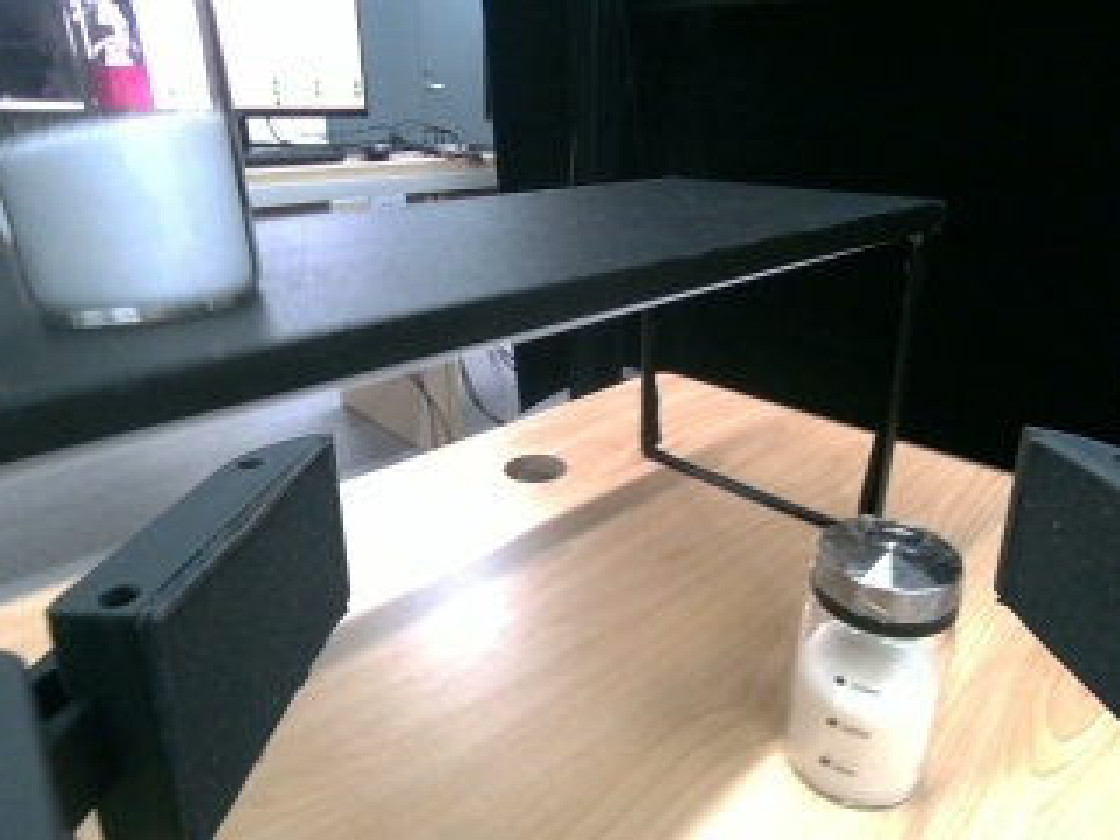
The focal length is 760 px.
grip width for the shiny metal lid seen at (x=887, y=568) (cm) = 6
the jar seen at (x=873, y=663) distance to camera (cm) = 33
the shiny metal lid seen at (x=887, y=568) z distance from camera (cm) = 32
